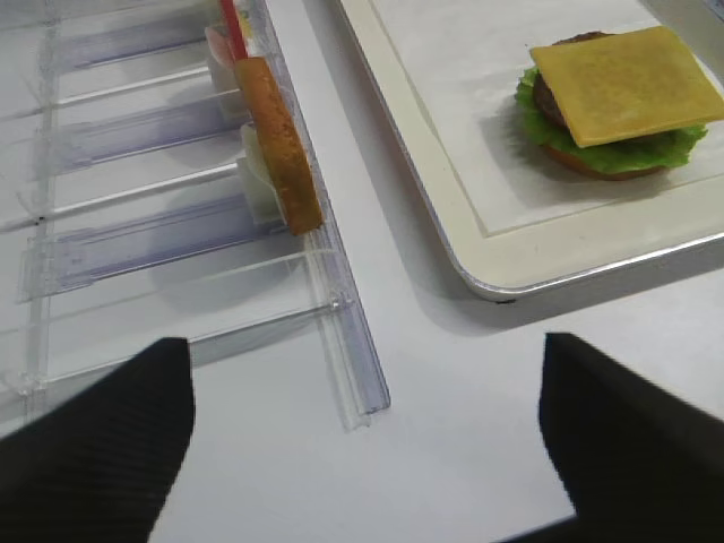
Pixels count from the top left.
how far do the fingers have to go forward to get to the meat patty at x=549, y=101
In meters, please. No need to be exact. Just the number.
0.25

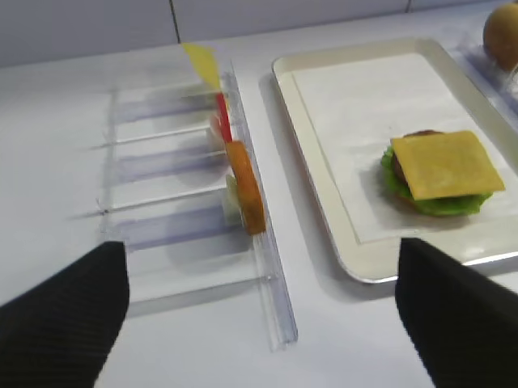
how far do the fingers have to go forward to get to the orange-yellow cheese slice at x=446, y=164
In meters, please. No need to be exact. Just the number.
0.28

